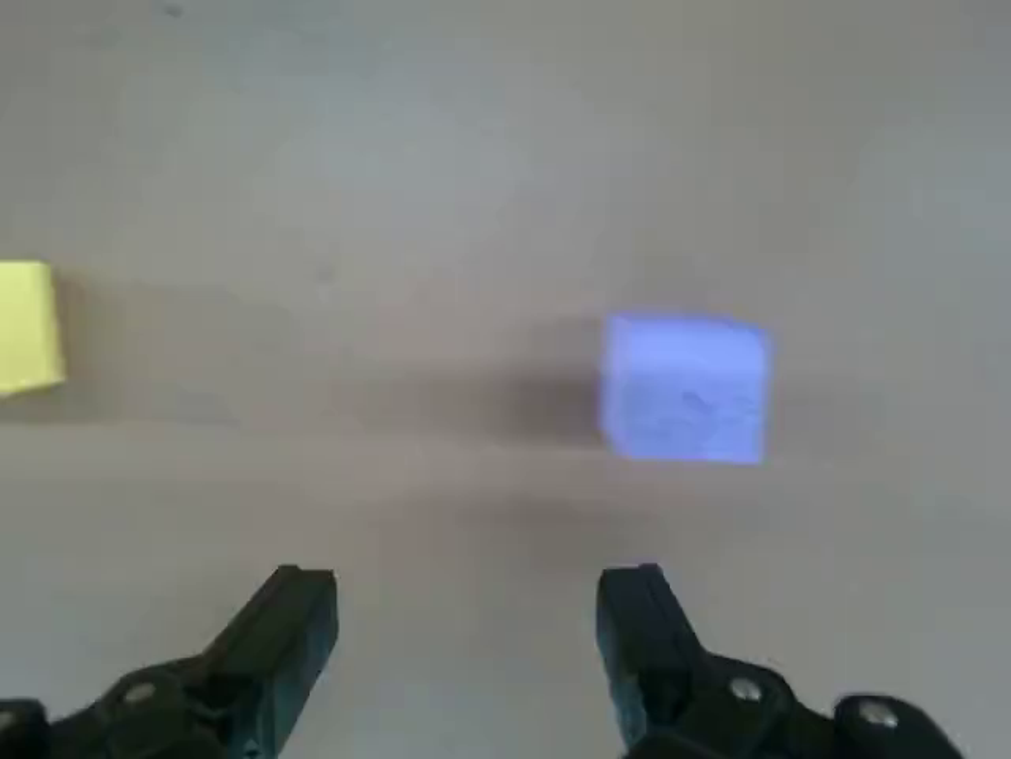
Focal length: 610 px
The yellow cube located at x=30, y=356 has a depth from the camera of 28.8 cm.
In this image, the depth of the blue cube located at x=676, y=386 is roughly 25.1 cm.
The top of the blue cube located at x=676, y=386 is 6.0 cm above the table.
